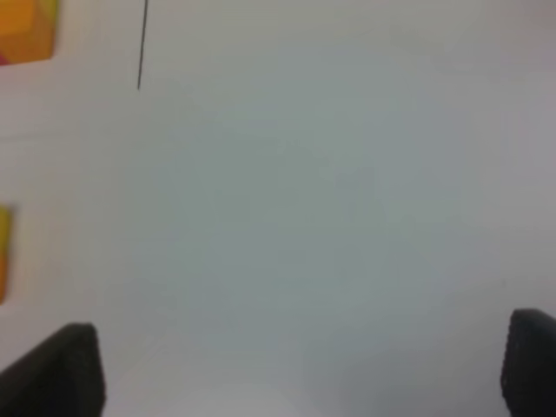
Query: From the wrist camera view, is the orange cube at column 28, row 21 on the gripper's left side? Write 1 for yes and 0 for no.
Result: 1
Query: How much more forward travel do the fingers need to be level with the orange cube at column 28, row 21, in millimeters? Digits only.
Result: 389
